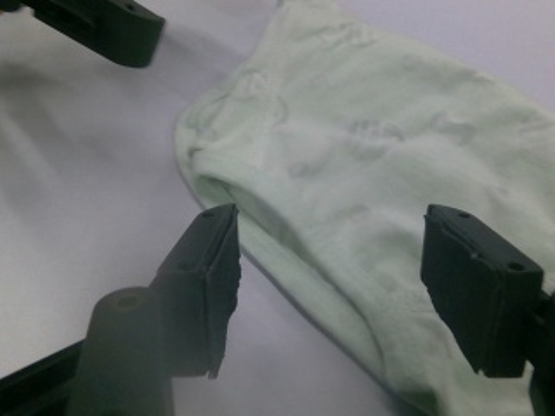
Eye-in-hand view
Where along the depth axis is the cloth seen at (x=415, y=148), counting from the camera? (in inches) Just the number. 6.1
Depth of the spot at pixel (x=174, y=288) from the viewer? (in inches) Just the number. 2.8
the spot at pixel (x=52, y=47) or the spot at pixel (x=193, y=255) nearer to camera spot at pixel (x=193, y=255)
